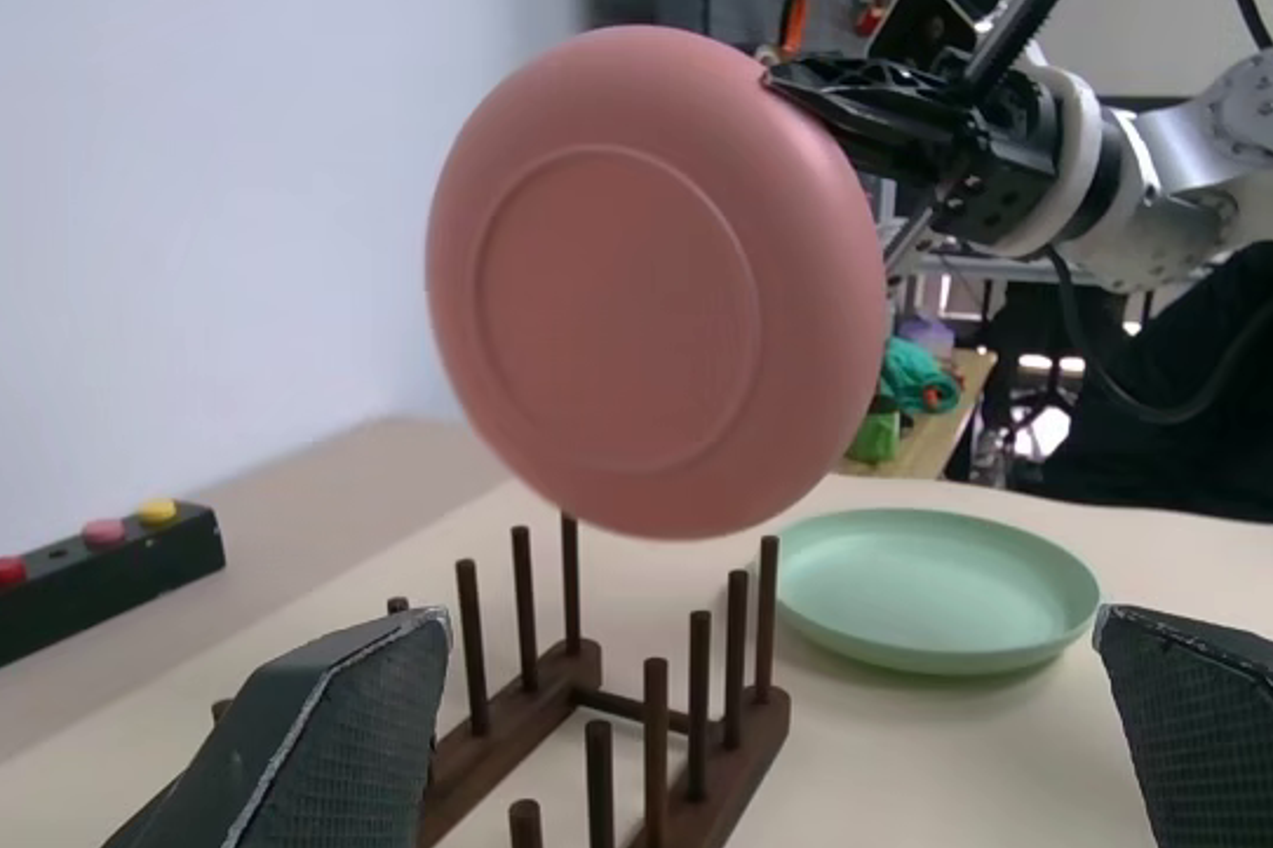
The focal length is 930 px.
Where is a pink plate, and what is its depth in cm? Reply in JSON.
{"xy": [658, 285], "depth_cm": 26.4}
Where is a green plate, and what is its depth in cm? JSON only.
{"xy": [910, 590], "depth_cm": 51.1}
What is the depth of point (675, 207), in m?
0.252
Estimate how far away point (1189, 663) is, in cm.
8.4
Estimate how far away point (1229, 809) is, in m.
0.077
